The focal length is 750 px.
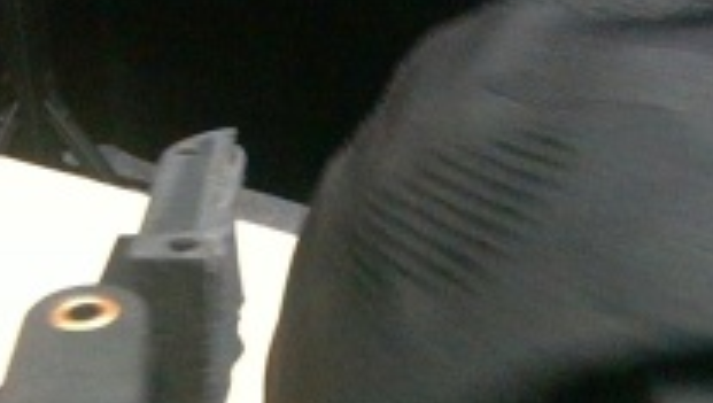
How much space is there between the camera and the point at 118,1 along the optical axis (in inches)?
52.03

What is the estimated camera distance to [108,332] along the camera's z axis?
0.07 metres

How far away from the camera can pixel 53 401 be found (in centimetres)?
6.0

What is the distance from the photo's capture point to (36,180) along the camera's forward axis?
62.2cm

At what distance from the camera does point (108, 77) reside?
4.651ft

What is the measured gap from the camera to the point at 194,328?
0.09 m

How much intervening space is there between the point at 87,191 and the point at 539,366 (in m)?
0.60

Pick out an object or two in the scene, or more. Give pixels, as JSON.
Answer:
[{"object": "cap", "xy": [649, 156]}]

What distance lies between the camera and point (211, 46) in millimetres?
1272

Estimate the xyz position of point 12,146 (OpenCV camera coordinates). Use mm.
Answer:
(-728, -116, 1498)

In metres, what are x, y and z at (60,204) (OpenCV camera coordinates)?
(-0.243, 0.003, 0.588)

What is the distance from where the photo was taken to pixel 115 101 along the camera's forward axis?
1.44m
